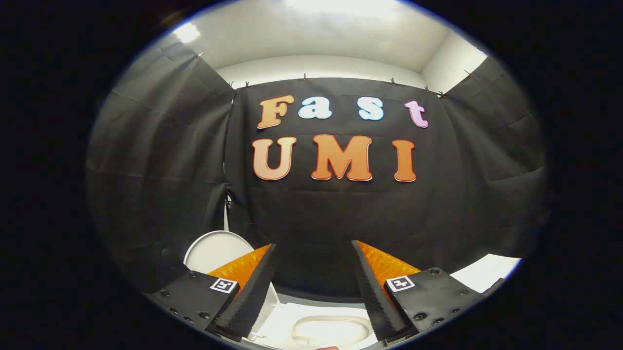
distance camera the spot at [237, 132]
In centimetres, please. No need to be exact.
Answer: About 118 centimeters
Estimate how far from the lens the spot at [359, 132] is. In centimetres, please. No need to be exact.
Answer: About 103 centimeters
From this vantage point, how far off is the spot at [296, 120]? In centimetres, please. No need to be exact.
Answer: About 112 centimeters
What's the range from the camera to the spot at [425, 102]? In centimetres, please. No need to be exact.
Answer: About 101 centimeters
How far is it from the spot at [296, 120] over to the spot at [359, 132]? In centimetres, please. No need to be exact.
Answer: About 48 centimeters
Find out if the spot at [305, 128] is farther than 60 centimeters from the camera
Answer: Yes
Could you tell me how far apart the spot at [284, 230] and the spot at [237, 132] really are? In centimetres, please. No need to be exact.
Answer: About 99 centimeters
